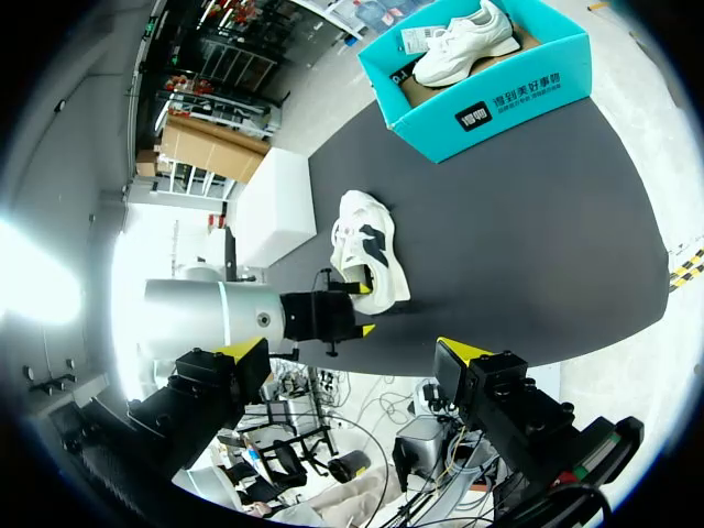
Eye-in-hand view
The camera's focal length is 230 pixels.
<question>How far is point column 396, row 125 from where the picture was taken? Reply in plain English.</question>
<answer>The picture puts point column 396, row 125 at a depth of 0.31 meters.</answer>
<question>How far from point column 238, row 231 is point column 246, row 380? Reply in plain English.</question>
<answer>The distance from point column 246, row 380 to point column 238, row 231 is 0.90 meters.</answer>
<question>Need depth of point column 238, row 231 from the camera. Reply in plain English.</question>
<answer>The distance from the camera to point column 238, row 231 is 0.87 meters.</answer>
<question>camera to point column 306, row 138 distance pls
Reply in plain English.</question>
<answer>The depth of point column 306, row 138 is 2.35 meters.</answer>
<question>Can you tell me which is farther away, point column 246, row 380 or point column 421, row 372? Reply in plain English.</question>
<answer>Of point column 246, row 380 and point column 421, row 372, the more distant from the viewpoint is point column 421, row 372.</answer>
<question>Compared with point column 494, row 112, is point column 505, row 342 closer to the camera? (yes/no)</question>
<answer>No</answer>
<question>What is the distance between point column 421, row 372 and point column 396, row 125, measured point to point? Reply in plain English.</question>
<answer>Going straight from point column 421, row 372 to point column 396, row 125 covers 0.46 meters.</answer>
